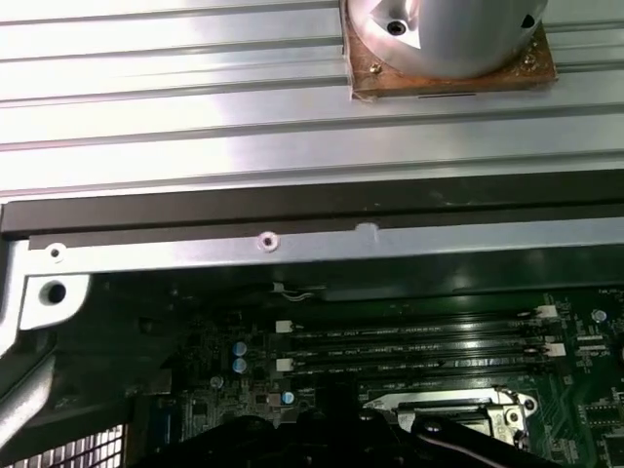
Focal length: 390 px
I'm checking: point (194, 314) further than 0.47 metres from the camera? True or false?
False.
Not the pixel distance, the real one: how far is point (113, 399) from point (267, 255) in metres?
About 0.106 metres.
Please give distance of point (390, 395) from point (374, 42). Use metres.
It's about 0.251 metres.
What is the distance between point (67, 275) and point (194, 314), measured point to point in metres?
Just about 0.152 metres.
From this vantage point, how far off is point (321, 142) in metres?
Roughly 0.285 metres.
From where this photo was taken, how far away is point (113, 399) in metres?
I'd estimate 0.148 metres.
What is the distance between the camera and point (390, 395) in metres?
0.218 metres, roughly.
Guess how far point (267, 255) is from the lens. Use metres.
Maybe 0.089 metres.
